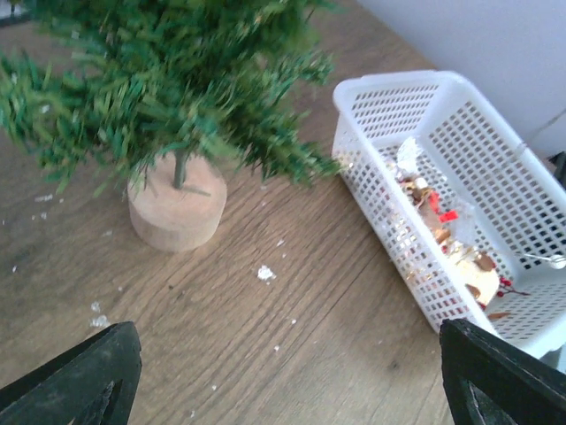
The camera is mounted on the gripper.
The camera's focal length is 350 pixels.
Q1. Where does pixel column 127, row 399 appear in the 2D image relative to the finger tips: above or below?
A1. below

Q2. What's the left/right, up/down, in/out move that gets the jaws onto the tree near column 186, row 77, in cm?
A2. 4.5 to the left / 6.3 up / 9.1 forward

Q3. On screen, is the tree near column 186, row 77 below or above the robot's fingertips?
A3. above

